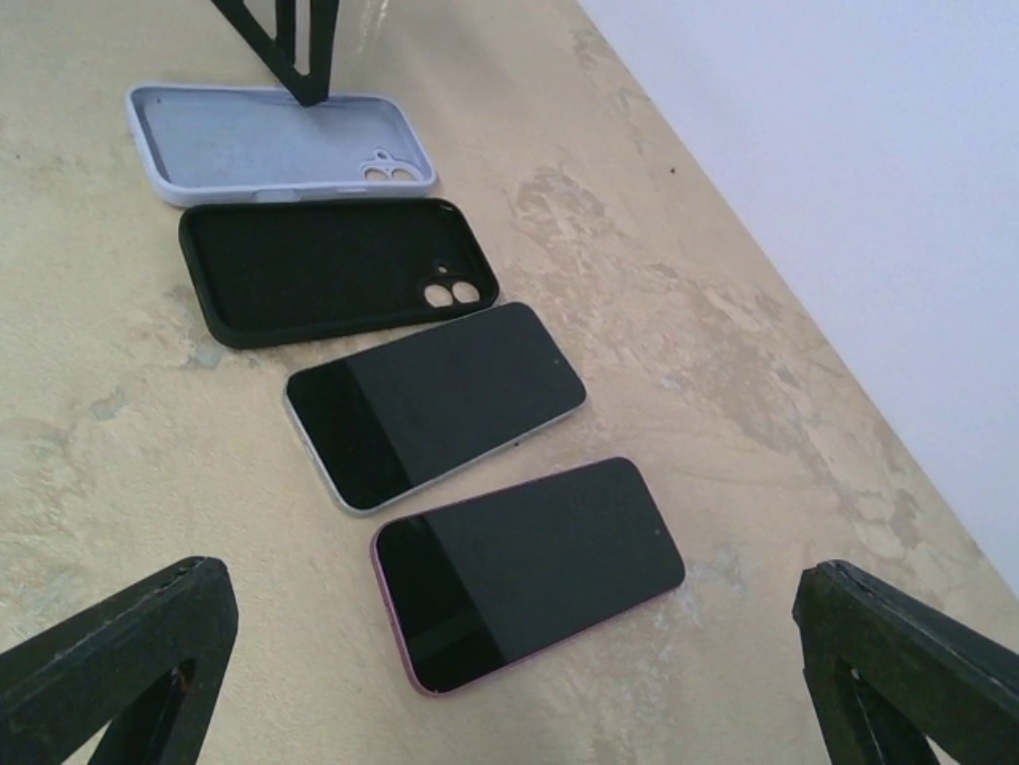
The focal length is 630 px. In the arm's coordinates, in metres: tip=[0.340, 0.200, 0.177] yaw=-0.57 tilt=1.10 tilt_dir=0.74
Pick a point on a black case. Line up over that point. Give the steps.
Black case: at (288, 271)
Where the gripper would land: (306, 700)
Error right in the image: about -0.043 m
Error up in the image: about 0.182 m
Image right, in the arm's axes = (cos(yaw), sin(yaw)) = (cos(-0.57), sin(-0.57)) = (0.842, -0.540)
Image up, in the arm's axes = (-sin(yaw), cos(yaw)) = (0.540, 0.842)
Move = error right * image right + error up * image up = -0.043 * (0.842, -0.540) + 0.182 * (0.540, 0.842) = (0.062, 0.176) m
Goal = tip + move = (0.340, 0.200) + (0.062, 0.176) = (0.402, 0.376) m
Distance to move = sqrt(0.062^2 + 0.176^2) = 0.187 m
Already lined up (within 0.02 m)? 0.187 >= 0.02, so no
